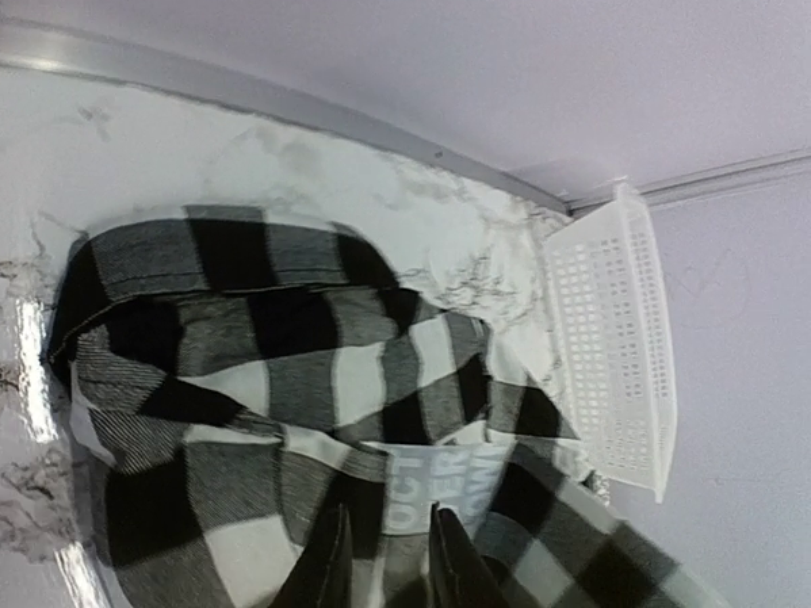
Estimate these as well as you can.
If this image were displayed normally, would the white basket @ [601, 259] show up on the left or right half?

Right.

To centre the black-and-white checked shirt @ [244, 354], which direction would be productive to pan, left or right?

Left.

